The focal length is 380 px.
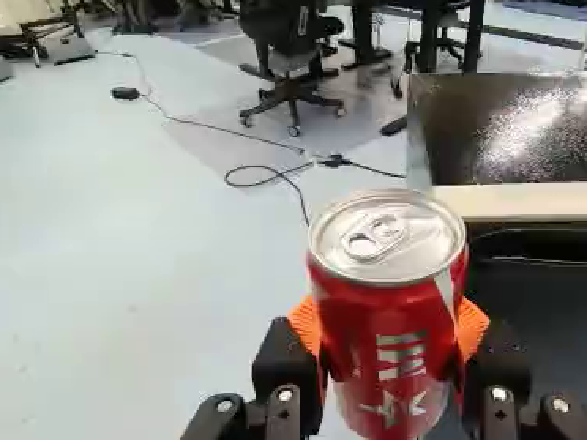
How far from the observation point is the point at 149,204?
192.8cm

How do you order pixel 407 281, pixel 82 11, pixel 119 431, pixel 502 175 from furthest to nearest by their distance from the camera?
pixel 82 11
pixel 119 431
pixel 502 175
pixel 407 281

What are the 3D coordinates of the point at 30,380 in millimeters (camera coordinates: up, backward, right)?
(-456, -1234, -718)

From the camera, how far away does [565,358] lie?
35.1 cm

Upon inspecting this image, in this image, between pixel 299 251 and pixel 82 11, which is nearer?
pixel 299 251

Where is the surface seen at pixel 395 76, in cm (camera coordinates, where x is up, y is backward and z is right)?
(116.8, -301.9, 81.9)

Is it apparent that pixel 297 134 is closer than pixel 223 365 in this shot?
No

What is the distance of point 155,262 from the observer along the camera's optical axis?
1.577m

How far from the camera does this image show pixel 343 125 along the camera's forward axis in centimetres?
239.2

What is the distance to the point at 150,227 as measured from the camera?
1771mm

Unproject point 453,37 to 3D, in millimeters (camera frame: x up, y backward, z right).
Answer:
(1866, -3644, 1599)

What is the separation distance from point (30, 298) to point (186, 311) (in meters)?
0.566

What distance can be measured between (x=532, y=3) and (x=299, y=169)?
5.044 meters

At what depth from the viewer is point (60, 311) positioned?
4.749ft

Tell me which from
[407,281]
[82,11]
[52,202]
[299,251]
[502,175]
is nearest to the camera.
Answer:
[407,281]

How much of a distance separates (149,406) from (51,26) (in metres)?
4.901

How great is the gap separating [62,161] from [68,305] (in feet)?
3.956

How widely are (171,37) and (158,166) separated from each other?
3.018 metres

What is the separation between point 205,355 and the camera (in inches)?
46.76

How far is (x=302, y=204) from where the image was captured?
5.761 feet

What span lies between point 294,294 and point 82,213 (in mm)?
1123

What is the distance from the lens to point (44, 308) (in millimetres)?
1474

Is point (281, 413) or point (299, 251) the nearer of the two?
point (281, 413)
